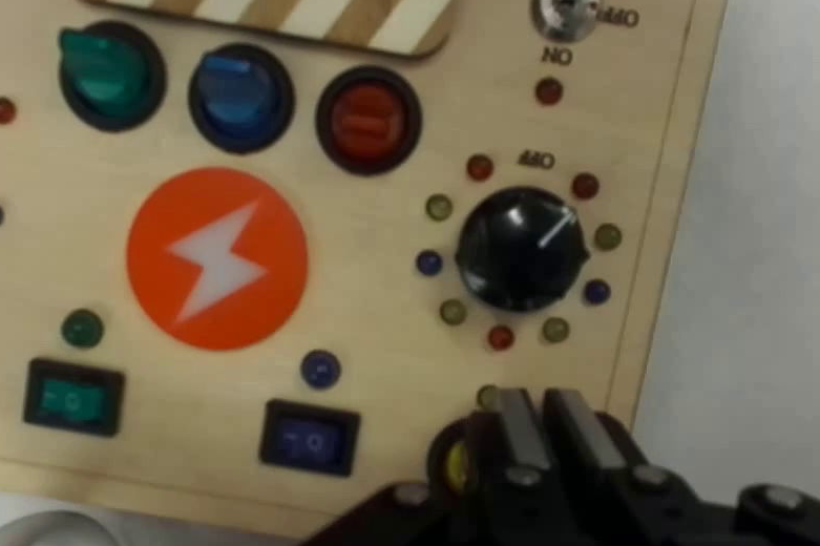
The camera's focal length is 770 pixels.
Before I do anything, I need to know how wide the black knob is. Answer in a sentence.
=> It's about 2.6 centimeters across.
